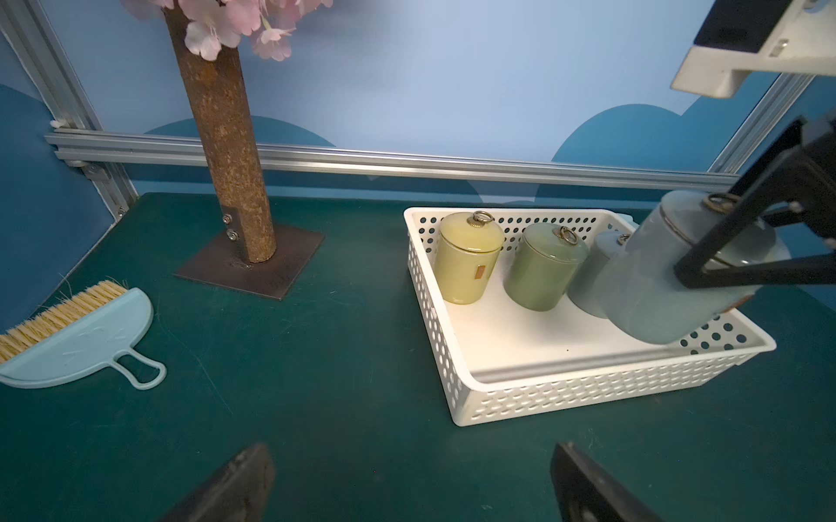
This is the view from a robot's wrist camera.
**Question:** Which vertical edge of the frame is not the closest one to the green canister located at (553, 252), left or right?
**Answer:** left

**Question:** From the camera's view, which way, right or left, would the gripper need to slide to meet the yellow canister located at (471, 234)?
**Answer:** right

